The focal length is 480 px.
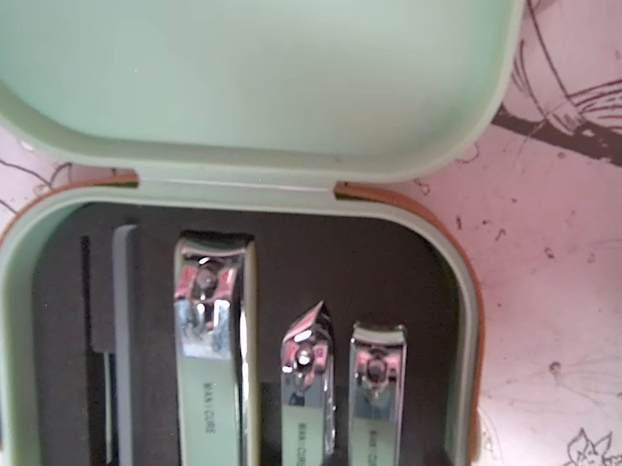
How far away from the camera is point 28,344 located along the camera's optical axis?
12.3 cm

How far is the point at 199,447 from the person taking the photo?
0.12 metres

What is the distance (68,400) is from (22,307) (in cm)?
2.4

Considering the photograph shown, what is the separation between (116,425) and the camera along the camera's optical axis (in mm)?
127

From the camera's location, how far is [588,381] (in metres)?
0.12

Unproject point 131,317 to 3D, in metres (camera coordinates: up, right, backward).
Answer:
(-0.018, -0.040, -0.119)

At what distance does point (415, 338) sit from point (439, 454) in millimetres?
26

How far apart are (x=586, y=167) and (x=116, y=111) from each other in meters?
0.11

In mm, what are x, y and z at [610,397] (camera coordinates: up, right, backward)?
(-41, 80, -118)

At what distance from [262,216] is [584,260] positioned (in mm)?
81

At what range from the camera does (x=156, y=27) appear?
9.1 centimetres

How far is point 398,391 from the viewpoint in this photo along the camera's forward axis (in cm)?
11.1

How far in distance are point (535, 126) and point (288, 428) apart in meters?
0.09

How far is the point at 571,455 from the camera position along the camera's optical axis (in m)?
0.12

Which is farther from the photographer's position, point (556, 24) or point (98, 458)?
point (98, 458)

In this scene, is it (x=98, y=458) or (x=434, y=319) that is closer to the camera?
(x=434, y=319)

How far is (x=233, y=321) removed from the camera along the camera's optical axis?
11.3cm

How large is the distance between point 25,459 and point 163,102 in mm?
88

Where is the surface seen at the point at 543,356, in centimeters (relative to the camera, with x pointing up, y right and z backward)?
(-3.0, 6.2, -11.9)

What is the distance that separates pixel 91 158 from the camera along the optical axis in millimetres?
100

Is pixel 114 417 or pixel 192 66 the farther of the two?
pixel 114 417
